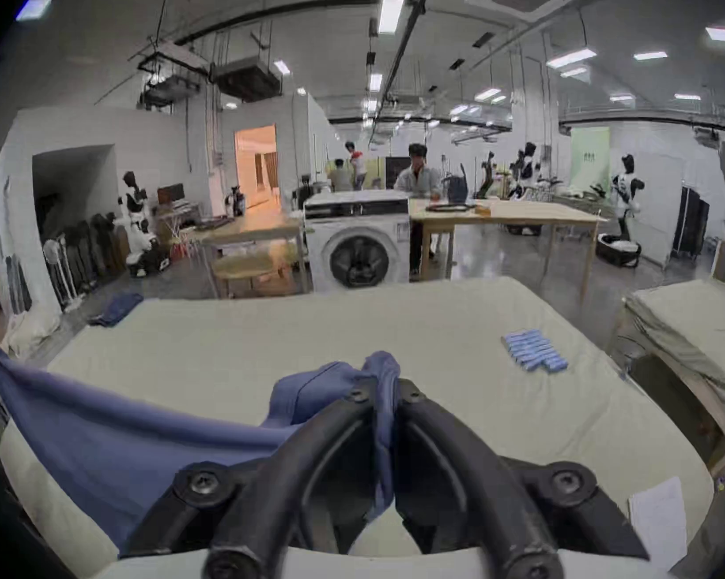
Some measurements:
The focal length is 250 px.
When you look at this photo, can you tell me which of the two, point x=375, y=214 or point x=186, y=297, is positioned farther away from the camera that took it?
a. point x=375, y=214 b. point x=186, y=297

b

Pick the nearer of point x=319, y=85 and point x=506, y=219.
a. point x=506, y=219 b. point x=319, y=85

a

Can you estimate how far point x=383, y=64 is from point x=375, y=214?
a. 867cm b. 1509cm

a

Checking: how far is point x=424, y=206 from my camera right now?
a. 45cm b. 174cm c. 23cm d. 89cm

b

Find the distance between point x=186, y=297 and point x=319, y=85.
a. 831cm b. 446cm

a

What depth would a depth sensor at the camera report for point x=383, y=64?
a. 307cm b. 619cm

b

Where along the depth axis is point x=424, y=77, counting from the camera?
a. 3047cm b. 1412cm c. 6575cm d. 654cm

d

